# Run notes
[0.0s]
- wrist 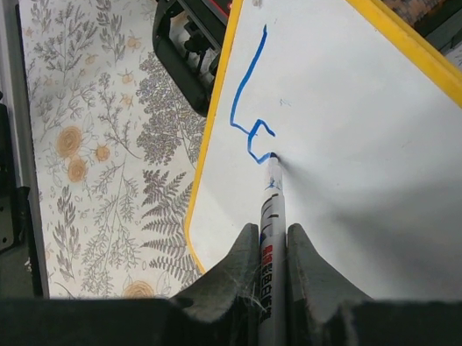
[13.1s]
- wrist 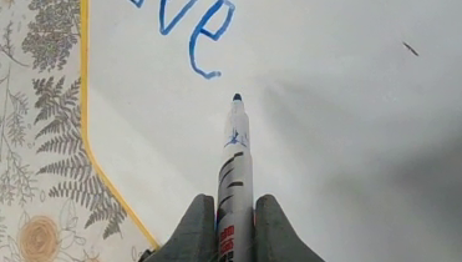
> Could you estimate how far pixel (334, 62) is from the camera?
17.0 cm
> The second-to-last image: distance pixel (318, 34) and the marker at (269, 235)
7.7 cm
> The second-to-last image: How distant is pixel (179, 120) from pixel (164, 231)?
12.1 cm
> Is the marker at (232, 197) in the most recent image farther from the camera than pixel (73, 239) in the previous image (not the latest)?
no
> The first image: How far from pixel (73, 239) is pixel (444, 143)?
42.7 cm
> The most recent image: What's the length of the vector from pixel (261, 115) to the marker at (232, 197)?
7.4 cm
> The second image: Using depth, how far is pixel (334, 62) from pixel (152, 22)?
10.9 cm
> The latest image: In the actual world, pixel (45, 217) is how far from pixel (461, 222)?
35.9 cm
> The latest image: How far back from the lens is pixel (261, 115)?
20.8 cm
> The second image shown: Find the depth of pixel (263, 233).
11.1 cm
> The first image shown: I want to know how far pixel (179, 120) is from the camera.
42.4 cm
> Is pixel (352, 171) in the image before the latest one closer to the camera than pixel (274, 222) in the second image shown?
no
